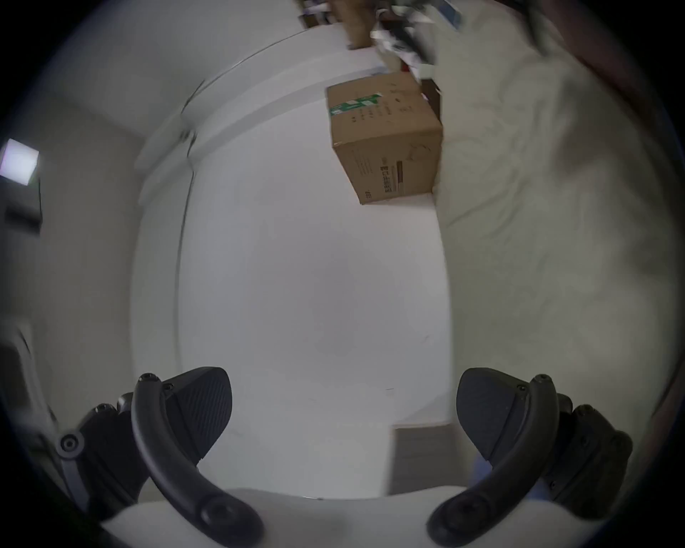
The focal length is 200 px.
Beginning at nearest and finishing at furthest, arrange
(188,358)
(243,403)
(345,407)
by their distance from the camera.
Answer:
(345,407) → (243,403) → (188,358)

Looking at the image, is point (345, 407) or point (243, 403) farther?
point (243, 403)

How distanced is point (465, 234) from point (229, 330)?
1.788m

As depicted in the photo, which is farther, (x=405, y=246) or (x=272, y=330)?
(x=272, y=330)

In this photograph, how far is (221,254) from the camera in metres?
1.650

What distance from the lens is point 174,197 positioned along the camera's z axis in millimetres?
2106

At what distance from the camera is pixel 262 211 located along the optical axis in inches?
61.66

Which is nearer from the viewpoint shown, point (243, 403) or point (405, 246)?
point (405, 246)

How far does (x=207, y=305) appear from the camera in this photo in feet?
5.373

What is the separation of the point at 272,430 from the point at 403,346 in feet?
4.259

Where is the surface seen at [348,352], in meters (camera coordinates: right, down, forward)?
(0.037, 0.498, 1.243)

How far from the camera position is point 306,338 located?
1.330 m

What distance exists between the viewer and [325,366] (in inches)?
49.94

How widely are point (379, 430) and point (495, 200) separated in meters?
1.448

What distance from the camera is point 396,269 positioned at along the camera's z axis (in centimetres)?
122.5

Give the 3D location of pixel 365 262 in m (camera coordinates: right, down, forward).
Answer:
(0.143, -0.082, 1.285)

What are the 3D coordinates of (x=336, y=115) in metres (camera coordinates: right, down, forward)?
(-0.027, -0.766, 0.782)

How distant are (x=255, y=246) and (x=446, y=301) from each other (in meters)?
1.452

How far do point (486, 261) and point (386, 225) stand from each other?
79.7 cm

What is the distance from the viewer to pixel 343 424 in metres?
1.176

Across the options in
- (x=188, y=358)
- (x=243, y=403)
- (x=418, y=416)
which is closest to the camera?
(x=418, y=416)

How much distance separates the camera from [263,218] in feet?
5.102

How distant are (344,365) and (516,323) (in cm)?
106.6
